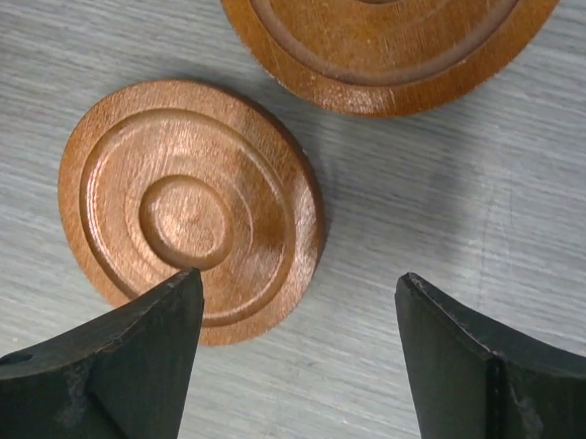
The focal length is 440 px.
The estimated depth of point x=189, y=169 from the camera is 17 cm.
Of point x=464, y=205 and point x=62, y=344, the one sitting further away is point x=464, y=205.
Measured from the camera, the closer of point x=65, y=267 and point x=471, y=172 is point x=471, y=172.
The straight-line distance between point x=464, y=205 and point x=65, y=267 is 18 cm.
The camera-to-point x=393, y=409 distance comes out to 19 cm.
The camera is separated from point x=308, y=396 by 20 cm.
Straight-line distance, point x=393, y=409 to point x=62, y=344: 15 cm.
